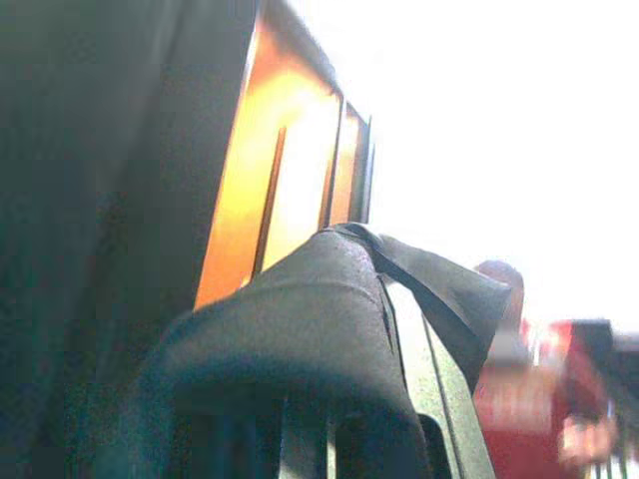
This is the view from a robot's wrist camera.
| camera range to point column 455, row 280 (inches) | 5 |
